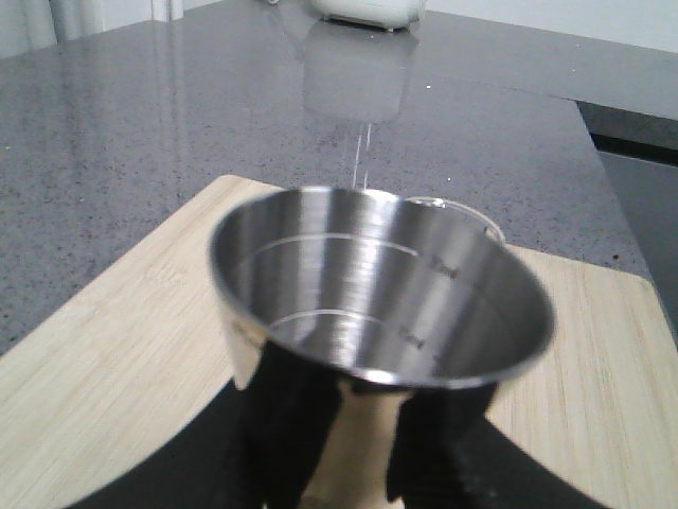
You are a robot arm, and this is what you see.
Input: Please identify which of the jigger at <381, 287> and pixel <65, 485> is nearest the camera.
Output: Closer: the jigger at <381, 287>
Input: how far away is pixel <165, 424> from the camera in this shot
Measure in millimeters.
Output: Roughly 191 millimeters from the viewpoint.
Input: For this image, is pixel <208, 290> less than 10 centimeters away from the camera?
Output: Nope
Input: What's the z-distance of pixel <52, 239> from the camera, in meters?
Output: Estimated at 0.306 meters.
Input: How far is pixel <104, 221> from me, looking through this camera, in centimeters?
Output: Around 32.8 centimeters.
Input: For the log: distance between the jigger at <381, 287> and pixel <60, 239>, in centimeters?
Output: It's about 26.7 centimeters.
